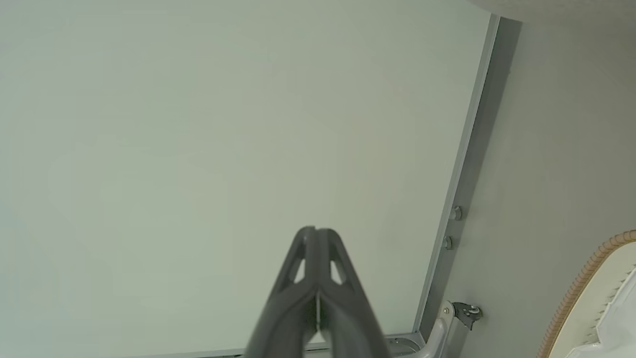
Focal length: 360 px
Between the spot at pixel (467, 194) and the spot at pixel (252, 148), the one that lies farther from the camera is the spot at pixel (467, 194).
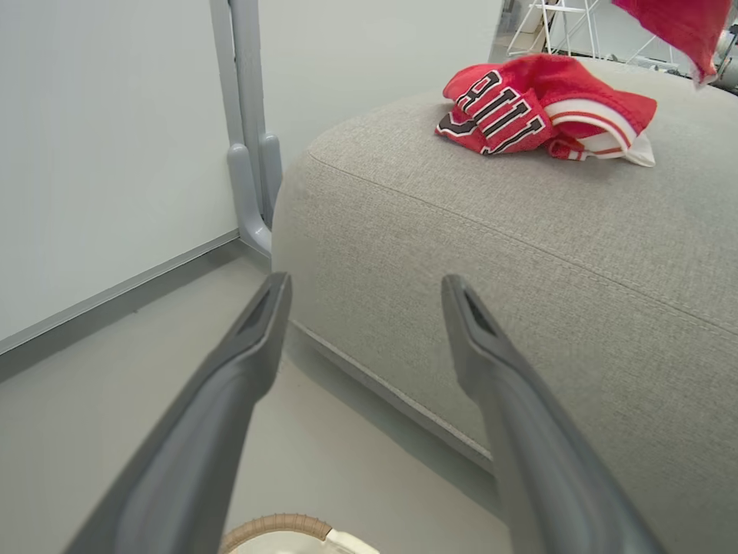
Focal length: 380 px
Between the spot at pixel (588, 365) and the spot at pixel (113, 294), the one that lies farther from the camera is the spot at pixel (113, 294).
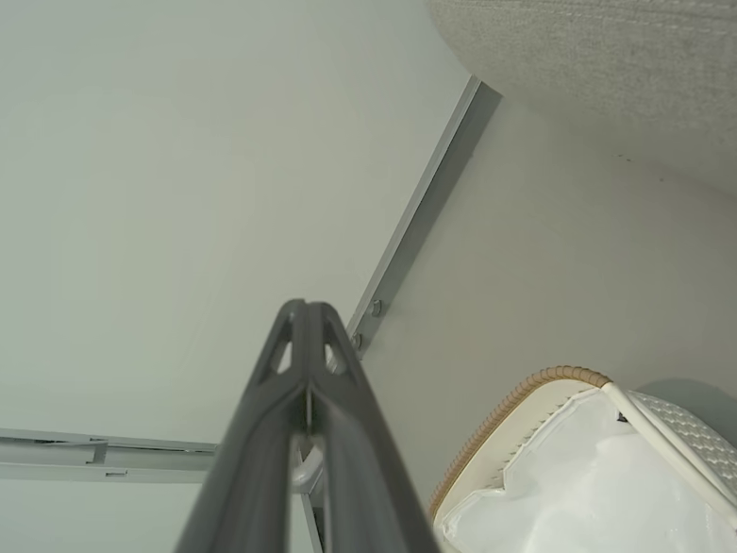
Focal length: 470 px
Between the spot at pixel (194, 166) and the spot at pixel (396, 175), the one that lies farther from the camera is the spot at pixel (396, 175).
